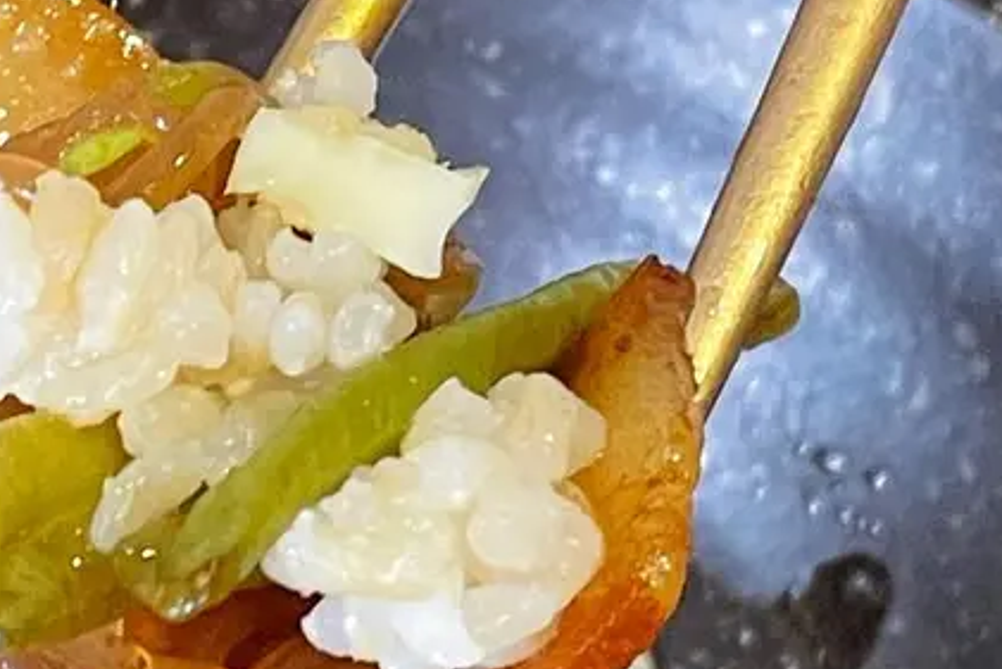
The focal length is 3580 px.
Input: how far is the chopped garlic piece located at (355, 182) from the food held by chopsticks located at (143, 536) in real life
[1] 4.4 cm
[2] 2.5 cm
[3] 1.4 cm
Output: [2]
Input: Estimate the physical length of the chopped garlic piece located at (355, 182) from the picture.
Output: 1.3 cm
Input: Quick check: width of the chopped garlic piece located at (355, 182)?
Output: 0.7 cm
Input: What's the z-distance of the food held by chopsticks located at (143, 536) from the camera?
[1] 11.1 cm
[2] 19.7 cm
[3] 35.0 cm
Output: [2]
